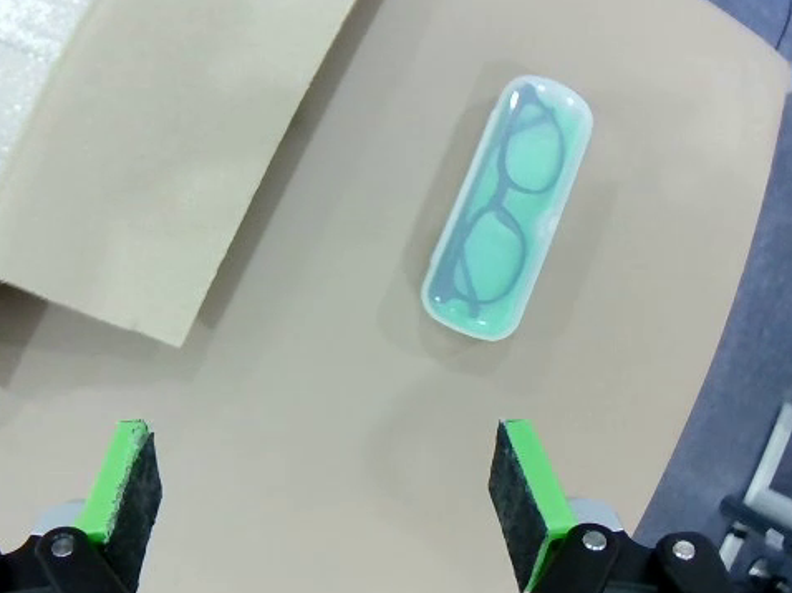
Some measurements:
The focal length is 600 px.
Not the length, the width: how wide is the mint green case? Tell me briefly.
About 6.0 cm.
Tell me the distance from the camera to the mint green case. Answer in a sentence.
Its depth is about 34.0 cm.
